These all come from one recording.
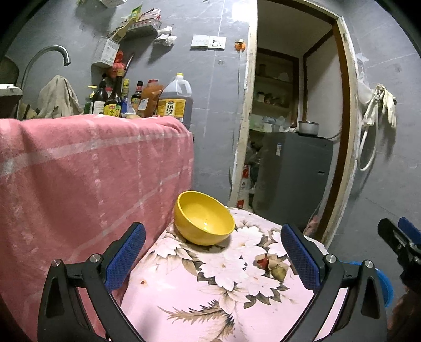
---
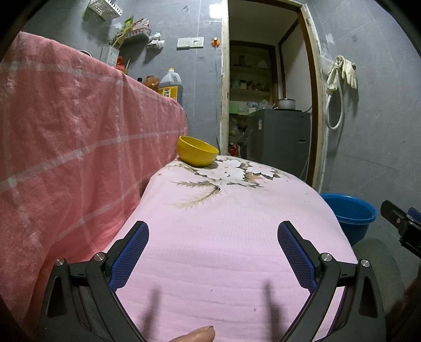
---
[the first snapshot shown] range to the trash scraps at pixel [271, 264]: 28cm
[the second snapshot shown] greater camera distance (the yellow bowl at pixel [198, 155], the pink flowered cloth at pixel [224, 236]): the yellow bowl
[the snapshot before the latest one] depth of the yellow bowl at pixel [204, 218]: 40cm
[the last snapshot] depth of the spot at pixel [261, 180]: 48cm
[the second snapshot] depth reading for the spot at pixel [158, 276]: 13cm
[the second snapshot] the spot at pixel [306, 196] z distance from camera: 36cm
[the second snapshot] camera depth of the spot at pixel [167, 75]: 72cm
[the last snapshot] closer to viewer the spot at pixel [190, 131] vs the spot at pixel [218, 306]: the spot at pixel [218, 306]
